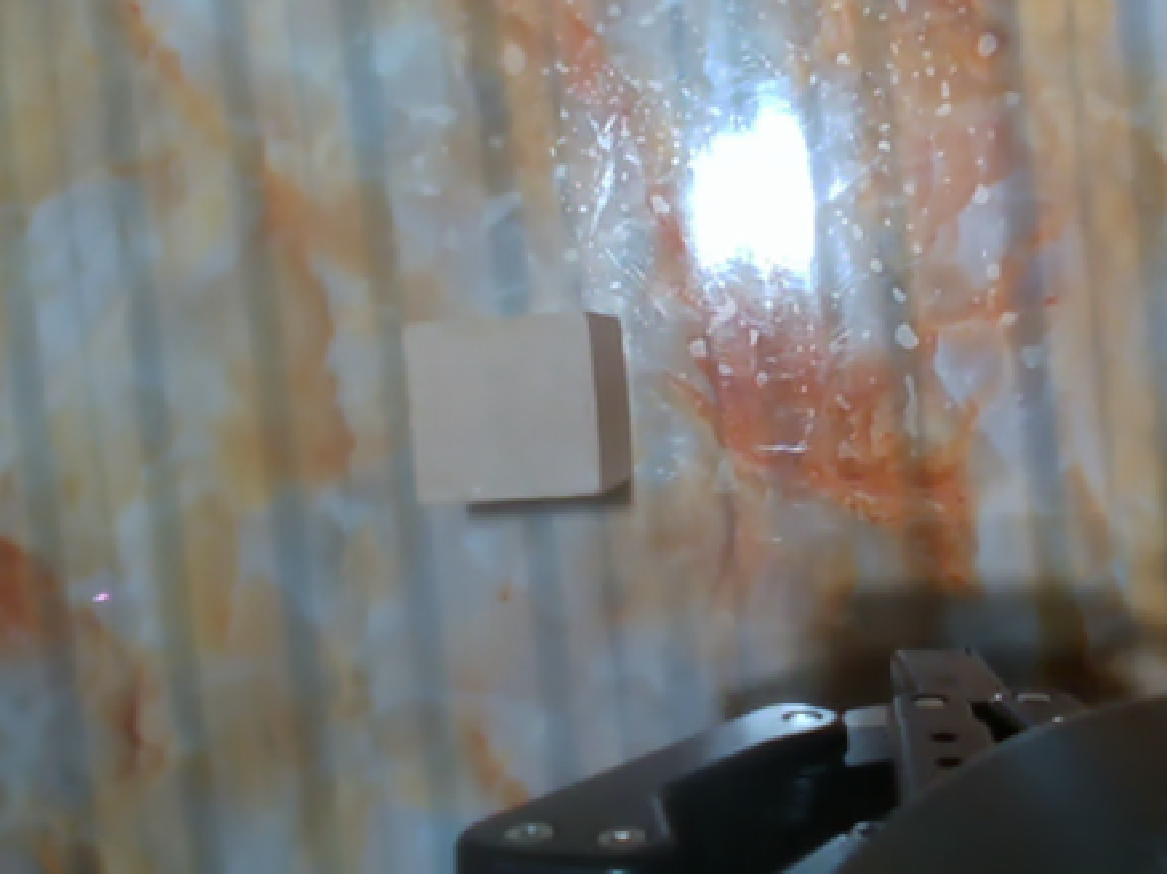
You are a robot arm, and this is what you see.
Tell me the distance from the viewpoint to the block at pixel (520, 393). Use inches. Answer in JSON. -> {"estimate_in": 14.6}
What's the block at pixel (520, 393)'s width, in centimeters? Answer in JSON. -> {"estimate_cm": 7.3}
